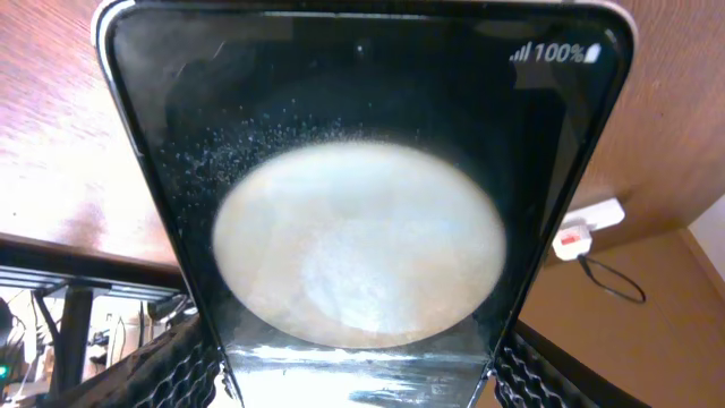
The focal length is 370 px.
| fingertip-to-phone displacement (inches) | left 0.6 / up 2.5 / back 0.5 |
